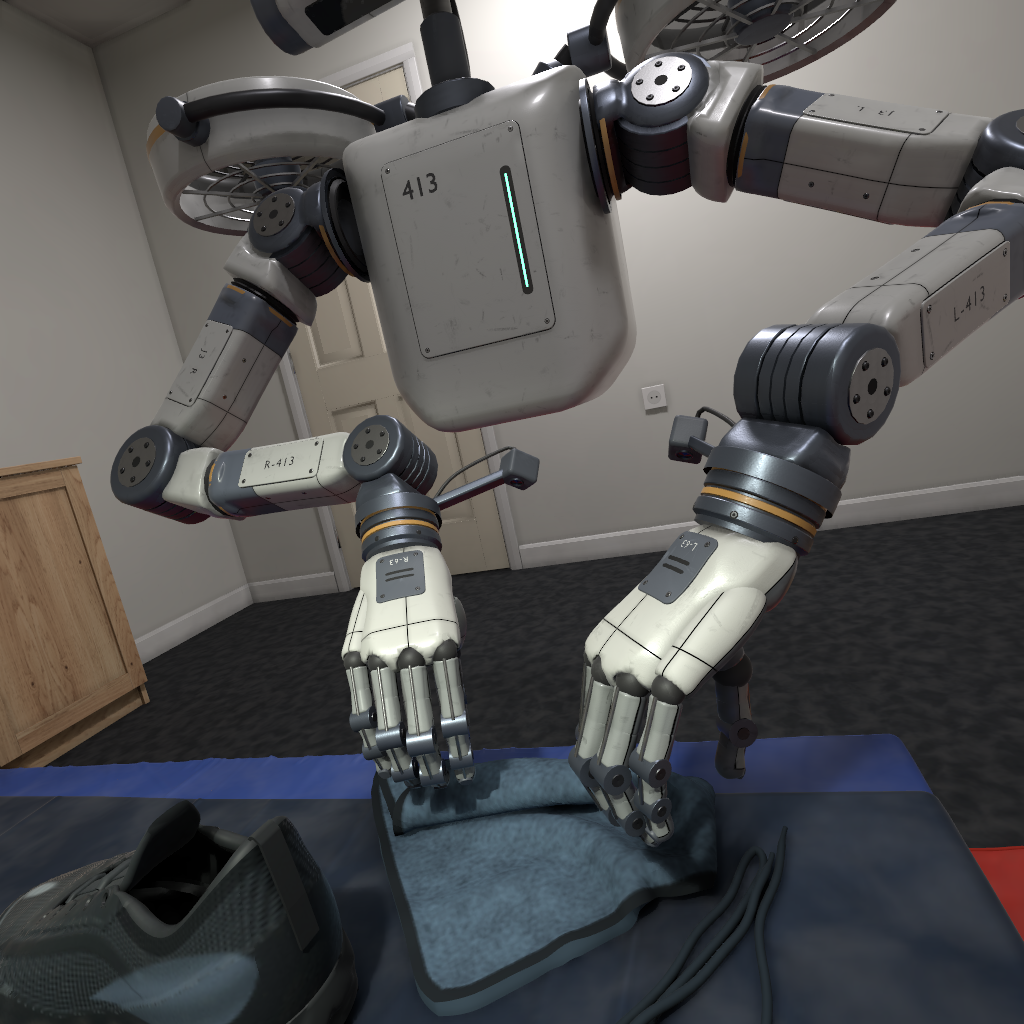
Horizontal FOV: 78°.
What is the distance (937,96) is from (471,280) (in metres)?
2.238

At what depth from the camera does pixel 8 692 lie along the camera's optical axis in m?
1.613

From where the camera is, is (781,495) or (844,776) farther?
(844,776)

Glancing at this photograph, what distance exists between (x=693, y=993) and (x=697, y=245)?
7.645ft

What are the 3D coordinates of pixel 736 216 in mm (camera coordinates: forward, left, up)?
(2176, -781, 1027)

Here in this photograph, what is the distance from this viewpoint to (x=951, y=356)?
82.86 inches

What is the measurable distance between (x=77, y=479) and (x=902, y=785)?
2150 millimetres

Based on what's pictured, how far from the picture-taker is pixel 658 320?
2315 millimetres

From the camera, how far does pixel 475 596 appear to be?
7.893 ft

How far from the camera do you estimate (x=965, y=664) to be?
4.122ft

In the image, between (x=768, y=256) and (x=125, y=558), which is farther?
(x=125, y=558)

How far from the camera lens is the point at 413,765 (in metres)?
0.392

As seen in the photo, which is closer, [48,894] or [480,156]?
[48,894]

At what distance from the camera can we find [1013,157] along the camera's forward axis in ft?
1.258

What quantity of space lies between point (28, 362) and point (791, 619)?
8.587 ft

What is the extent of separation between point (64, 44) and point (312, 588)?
2.449m

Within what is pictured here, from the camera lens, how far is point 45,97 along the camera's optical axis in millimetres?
2414

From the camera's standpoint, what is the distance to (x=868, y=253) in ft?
6.891

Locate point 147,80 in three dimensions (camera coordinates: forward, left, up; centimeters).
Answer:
(262.0, 152.6, 180.7)

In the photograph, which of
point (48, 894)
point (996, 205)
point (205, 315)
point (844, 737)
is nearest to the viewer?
point (996, 205)

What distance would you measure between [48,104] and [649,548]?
2.908m

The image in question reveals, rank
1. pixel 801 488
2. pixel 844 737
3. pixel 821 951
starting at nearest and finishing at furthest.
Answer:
pixel 801 488 → pixel 821 951 → pixel 844 737

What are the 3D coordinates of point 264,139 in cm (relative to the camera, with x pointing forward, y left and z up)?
(69.0, 27.3, 41.1)
